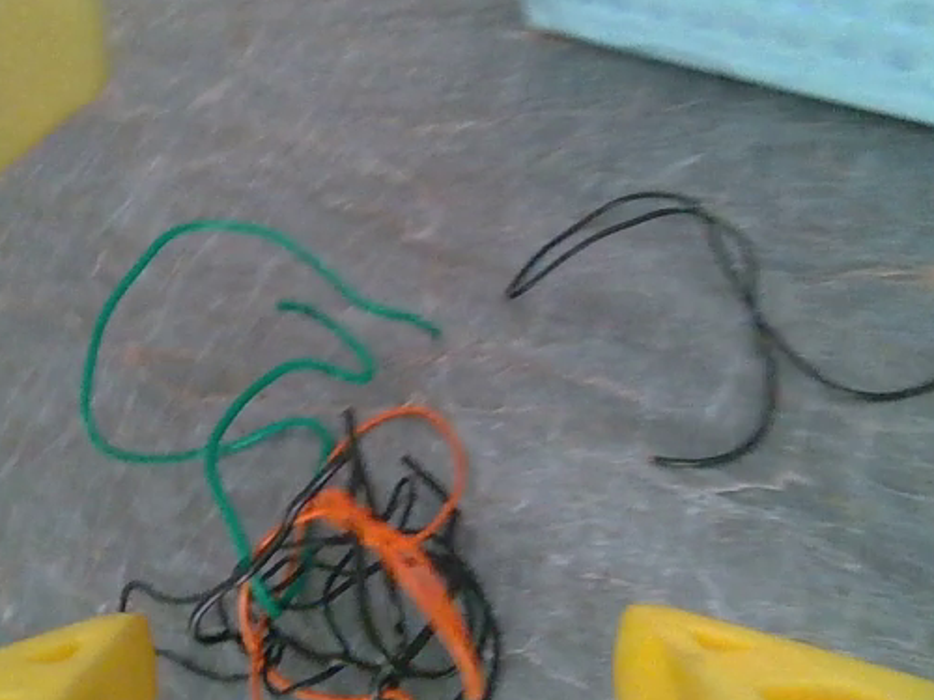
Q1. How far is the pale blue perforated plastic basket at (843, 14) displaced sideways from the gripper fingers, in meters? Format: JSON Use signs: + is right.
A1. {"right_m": 0.126}

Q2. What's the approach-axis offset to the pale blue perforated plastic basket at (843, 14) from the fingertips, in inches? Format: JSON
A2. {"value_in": 5.9}

